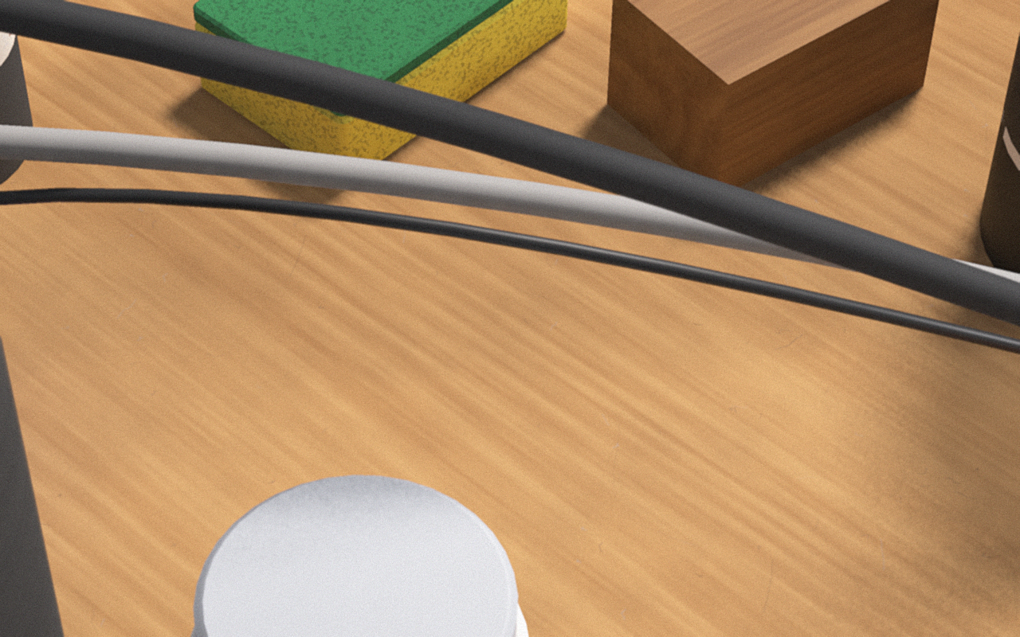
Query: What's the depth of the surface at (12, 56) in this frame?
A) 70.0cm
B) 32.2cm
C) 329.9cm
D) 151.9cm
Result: A) 70.0cm
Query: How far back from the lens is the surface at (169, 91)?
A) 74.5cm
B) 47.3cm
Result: A) 74.5cm
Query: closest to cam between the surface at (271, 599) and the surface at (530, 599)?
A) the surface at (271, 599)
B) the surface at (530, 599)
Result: A) the surface at (271, 599)
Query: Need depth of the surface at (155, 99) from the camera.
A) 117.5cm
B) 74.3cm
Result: B) 74.3cm
